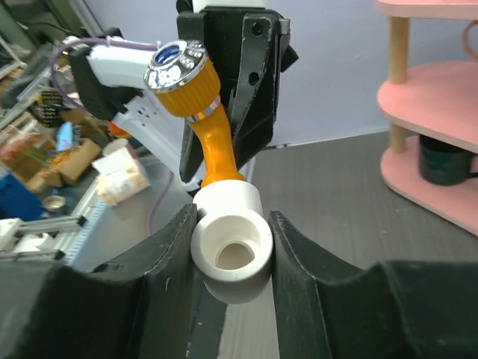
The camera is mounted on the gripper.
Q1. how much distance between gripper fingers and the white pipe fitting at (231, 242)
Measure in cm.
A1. 2.0 centimeters

